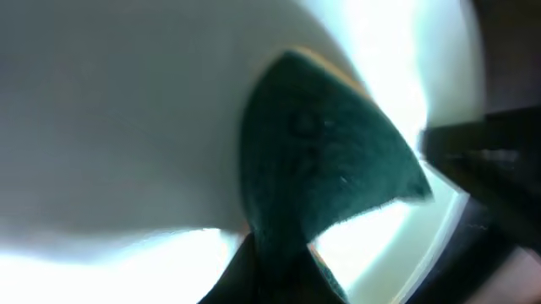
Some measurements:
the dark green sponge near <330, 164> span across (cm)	6.3
